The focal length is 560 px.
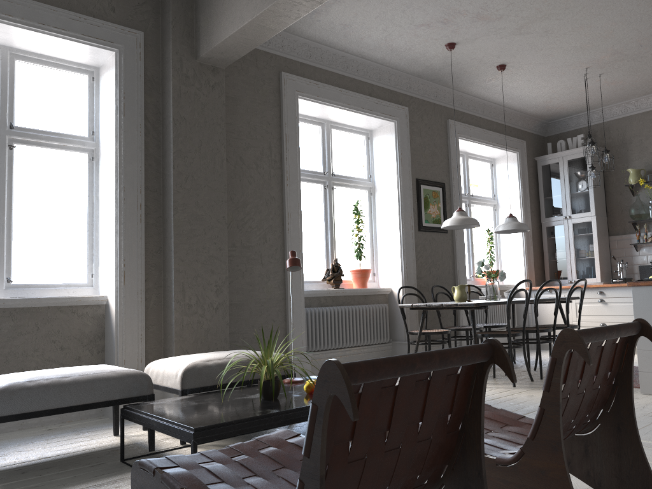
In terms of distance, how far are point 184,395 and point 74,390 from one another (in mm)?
613

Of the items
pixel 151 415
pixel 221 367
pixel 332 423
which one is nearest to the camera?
pixel 332 423

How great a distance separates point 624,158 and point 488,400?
16.4 ft

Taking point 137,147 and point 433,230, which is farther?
point 433,230

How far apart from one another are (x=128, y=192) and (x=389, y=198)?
9.89ft

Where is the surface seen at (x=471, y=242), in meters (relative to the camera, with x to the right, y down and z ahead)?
(1.67, -0.02, 7.76)

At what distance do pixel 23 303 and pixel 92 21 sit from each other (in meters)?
2.12

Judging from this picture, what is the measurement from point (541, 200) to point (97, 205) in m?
6.09

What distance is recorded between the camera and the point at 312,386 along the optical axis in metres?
3.13

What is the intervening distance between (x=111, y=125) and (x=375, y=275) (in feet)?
10.8

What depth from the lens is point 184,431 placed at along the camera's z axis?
243 cm

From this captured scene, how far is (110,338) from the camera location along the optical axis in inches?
166

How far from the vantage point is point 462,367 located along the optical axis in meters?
1.32

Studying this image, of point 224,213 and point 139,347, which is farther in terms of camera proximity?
point 224,213

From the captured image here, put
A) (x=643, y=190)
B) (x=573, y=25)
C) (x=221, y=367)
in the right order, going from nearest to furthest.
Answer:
1. (x=221, y=367)
2. (x=573, y=25)
3. (x=643, y=190)

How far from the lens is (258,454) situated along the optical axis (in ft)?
5.70

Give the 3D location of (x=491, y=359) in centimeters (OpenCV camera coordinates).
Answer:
(33, 27, 132)

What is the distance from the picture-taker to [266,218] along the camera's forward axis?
5.12m

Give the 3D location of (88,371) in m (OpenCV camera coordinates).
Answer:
(-1.43, 0.69, 3.08)

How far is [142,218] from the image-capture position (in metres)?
4.33

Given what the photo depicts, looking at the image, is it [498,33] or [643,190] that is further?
[643,190]

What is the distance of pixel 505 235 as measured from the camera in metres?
8.15

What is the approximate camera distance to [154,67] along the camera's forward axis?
179 inches
